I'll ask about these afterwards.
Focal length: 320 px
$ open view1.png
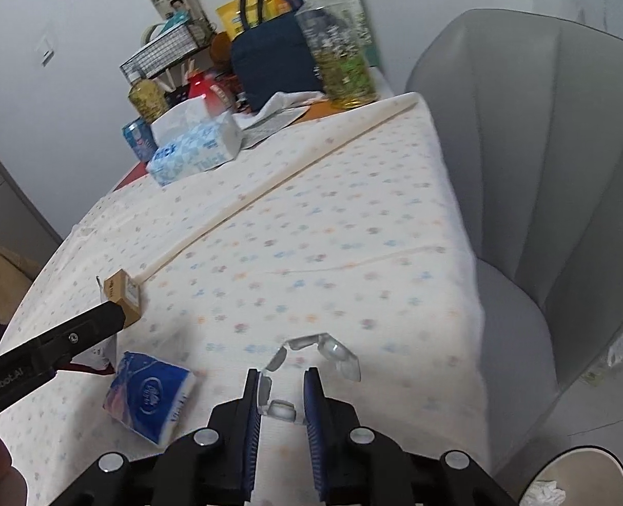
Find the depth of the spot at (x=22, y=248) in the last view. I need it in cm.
Approximately 125.7 cm

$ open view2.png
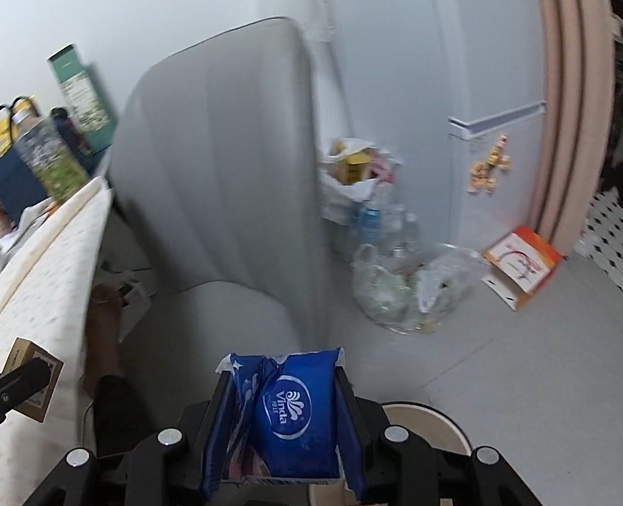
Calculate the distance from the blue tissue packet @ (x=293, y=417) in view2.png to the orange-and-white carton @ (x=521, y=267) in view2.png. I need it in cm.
Approximately 105.4 cm

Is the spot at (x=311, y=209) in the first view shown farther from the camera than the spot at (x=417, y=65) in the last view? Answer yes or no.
No

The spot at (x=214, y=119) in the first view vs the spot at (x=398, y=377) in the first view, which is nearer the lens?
The spot at (x=398, y=377) in the first view

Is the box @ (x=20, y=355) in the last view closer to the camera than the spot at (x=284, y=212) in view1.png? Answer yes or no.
Yes

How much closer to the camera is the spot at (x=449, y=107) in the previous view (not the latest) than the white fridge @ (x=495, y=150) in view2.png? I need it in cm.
25.7 cm

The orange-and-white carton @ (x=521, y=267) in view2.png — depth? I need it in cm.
Approximately 87.8 cm

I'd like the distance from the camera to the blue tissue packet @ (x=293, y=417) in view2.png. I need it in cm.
Approximately 9.3 cm

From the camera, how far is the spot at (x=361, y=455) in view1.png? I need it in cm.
Approximately 6.5 cm

